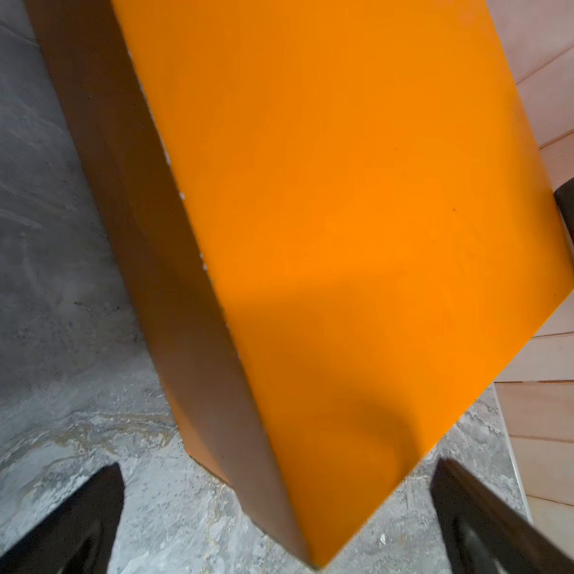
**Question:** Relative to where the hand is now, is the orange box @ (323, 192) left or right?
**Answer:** Right

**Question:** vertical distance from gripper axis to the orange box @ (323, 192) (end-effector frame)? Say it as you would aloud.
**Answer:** Up by seven centimetres

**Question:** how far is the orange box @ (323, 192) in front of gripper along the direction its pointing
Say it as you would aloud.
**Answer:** Four centimetres

